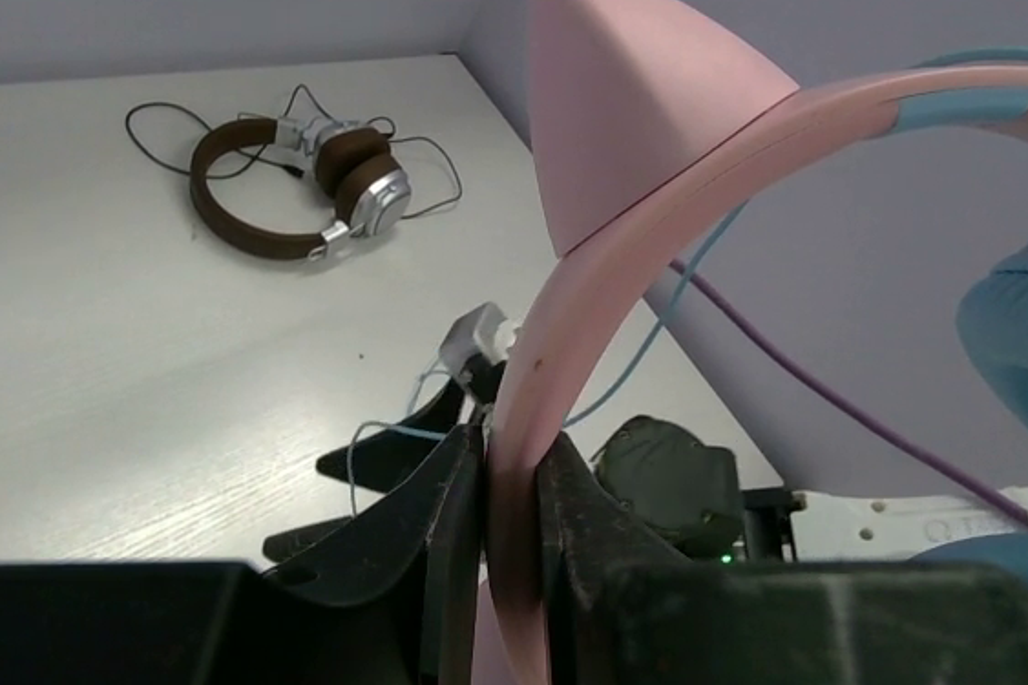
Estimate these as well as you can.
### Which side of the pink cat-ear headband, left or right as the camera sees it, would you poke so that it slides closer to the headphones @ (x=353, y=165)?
right

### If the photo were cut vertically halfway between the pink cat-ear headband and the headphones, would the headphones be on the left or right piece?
left

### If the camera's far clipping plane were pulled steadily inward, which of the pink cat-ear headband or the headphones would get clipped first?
the headphones

